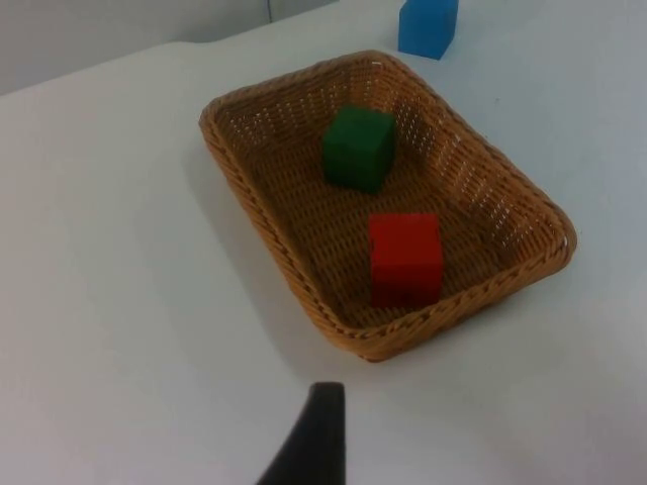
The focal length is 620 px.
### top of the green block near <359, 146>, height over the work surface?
about 6.2cm

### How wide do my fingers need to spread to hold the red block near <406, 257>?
about 4.8cm

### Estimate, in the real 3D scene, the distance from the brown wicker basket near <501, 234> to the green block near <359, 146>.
about 13.3cm

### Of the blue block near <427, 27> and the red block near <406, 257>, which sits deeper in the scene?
the blue block

